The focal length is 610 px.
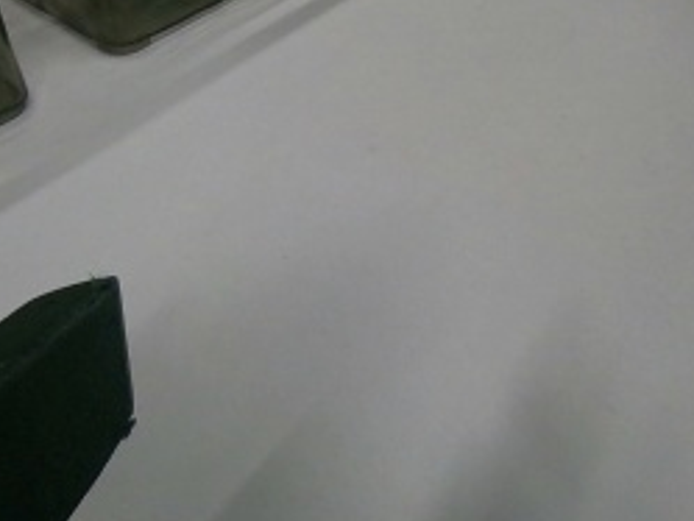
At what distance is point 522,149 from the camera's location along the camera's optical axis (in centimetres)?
20.0

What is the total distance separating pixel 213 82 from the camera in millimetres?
208

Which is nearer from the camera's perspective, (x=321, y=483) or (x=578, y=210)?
(x=321, y=483)

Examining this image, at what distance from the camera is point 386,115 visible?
204mm

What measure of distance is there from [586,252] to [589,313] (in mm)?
22

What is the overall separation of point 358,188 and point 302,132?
0.03 meters

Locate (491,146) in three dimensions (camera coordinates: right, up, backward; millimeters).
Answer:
(48, 38, -199)

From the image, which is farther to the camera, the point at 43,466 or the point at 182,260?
the point at 182,260

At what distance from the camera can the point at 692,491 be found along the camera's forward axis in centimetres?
13.2

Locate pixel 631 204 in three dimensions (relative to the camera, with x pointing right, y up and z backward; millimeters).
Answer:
(90, 18, -187)

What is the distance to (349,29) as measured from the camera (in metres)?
0.23

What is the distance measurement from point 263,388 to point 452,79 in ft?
0.45

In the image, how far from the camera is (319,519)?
0.12 meters

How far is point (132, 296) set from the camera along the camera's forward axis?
0.501 ft

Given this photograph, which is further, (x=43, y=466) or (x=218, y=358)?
(x=218, y=358)

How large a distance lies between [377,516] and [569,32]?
212 millimetres

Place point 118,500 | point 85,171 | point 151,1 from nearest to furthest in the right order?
1. point 118,500
2. point 85,171
3. point 151,1

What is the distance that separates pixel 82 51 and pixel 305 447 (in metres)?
0.16

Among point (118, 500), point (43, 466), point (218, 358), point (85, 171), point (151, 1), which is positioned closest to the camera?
point (43, 466)

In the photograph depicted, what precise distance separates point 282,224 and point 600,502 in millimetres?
105

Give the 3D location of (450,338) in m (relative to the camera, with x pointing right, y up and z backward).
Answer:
(0.026, -0.020, -0.152)

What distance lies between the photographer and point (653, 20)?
0.855ft

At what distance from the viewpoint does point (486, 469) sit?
13.2 centimetres
